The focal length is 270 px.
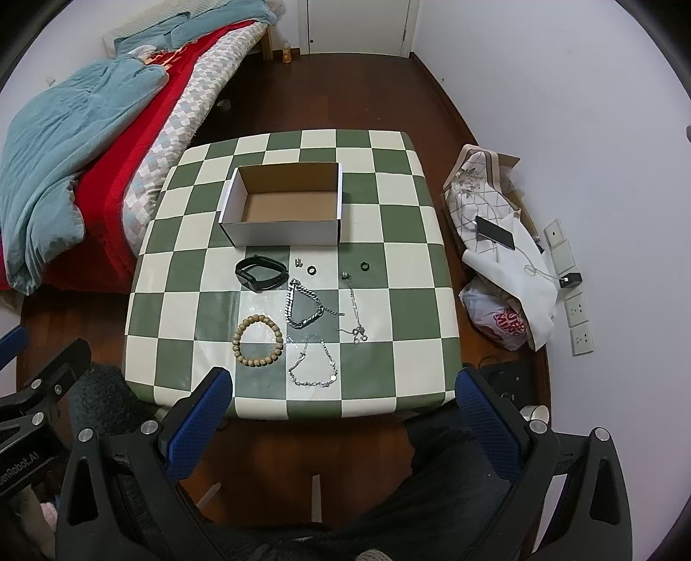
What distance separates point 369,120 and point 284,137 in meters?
0.928

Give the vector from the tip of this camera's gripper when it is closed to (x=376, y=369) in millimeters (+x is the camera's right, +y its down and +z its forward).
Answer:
(45, 70, 234)

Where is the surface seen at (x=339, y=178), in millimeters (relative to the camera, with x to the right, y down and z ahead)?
(-6, -178, 386)

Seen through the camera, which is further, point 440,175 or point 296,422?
point 440,175

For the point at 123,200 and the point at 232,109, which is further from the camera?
the point at 232,109

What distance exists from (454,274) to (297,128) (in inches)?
40.46

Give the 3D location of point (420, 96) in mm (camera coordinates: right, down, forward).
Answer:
(505, -1301, 1346)

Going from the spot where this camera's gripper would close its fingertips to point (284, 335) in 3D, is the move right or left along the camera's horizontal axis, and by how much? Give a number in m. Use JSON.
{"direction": "left", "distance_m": 0.086}

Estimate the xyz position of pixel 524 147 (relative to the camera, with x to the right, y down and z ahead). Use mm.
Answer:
(700, -565, 736)

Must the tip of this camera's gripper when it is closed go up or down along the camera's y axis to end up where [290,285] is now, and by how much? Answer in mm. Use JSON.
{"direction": "up", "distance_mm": 49}

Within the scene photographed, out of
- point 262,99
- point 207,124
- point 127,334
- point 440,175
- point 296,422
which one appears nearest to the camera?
point 127,334

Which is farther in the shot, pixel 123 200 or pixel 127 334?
pixel 123 200

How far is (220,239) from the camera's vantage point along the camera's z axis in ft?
1.396

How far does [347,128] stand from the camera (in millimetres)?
1162

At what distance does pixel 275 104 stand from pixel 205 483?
1851 mm

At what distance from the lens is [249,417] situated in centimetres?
34.2

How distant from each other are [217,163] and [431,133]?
1175 millimetres

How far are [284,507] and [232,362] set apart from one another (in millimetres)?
628

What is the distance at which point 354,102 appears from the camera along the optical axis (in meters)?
1.260

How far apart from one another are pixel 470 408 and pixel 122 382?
49.7 centimetres

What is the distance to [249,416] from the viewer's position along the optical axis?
0.340 metres

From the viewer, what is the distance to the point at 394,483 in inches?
26.22

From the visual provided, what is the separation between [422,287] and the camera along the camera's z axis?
1.336ft

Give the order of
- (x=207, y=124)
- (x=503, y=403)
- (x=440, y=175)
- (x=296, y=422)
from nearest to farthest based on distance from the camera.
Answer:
(x=503, y=403) → (x=296, y=422) → (x=440, y=175) → (x=207, y=124)

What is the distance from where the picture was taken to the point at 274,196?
455 mm

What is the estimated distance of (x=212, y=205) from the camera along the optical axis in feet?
1.478

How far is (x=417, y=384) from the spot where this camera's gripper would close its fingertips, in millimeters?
267
